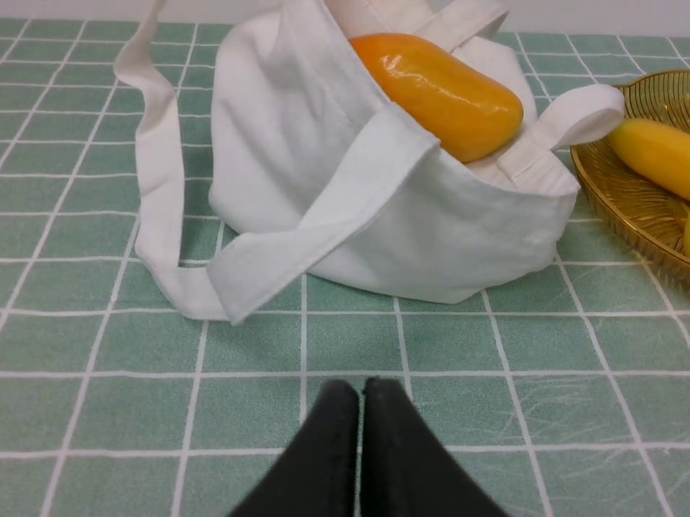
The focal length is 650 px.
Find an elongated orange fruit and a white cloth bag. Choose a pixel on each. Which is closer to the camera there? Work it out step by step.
Elongated orange fruit: at (466, 108), depth ≈ 35.1 cm
White cloth bag: at (354, 207), depth ≈ 22.2 cm
Compare the depths: 22.2 < 35.1
Answer: white cloth bag
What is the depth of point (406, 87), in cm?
34.8
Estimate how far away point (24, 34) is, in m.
0.52
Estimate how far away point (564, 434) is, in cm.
27.6
